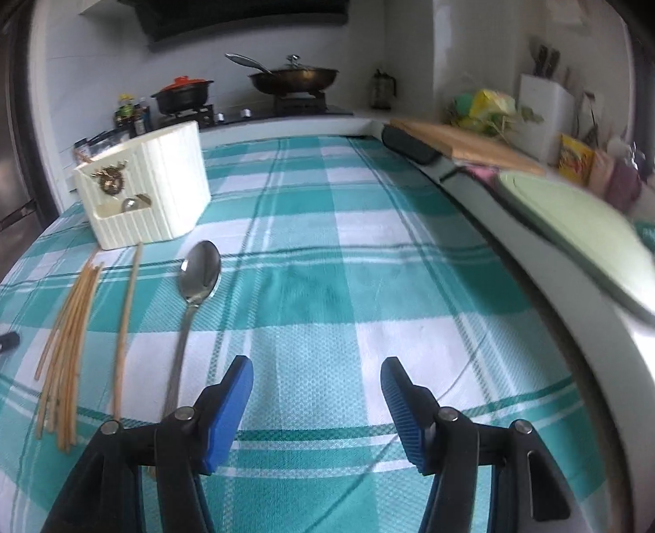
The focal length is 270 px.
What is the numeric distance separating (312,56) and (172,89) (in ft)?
2.093

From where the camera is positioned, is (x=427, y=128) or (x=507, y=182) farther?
(x=427, y=128)

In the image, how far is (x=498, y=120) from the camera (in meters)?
0.560

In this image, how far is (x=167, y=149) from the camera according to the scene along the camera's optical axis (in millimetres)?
233

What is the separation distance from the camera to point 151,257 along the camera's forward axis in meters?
0.264

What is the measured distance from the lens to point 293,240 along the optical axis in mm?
279

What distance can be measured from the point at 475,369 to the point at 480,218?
203 mm

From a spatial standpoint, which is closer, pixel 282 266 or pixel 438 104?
pixel 282 266

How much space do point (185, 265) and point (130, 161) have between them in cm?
14.2

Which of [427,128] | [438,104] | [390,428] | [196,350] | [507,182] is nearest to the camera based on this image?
[390,428]

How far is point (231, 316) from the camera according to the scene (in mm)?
196

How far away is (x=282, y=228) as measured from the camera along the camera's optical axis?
0.299 metres

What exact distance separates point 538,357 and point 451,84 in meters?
0.872

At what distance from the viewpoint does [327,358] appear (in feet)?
0.551

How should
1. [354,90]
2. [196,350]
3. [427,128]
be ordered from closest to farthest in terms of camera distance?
[196,350]
[427,128]
[354,90]

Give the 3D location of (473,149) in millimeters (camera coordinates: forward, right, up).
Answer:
(349, 228, 185)

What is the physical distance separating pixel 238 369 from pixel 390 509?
4.10 inches

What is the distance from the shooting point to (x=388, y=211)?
0.327m

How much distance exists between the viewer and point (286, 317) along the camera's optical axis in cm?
19.5

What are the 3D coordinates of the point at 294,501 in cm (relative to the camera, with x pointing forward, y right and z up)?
(9.5, -1.5, -11.5)

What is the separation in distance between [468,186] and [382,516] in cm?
33.6

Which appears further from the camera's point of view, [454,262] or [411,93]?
[411,93]

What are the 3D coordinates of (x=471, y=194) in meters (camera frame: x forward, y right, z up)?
(0.293, 0.177, 0.092)
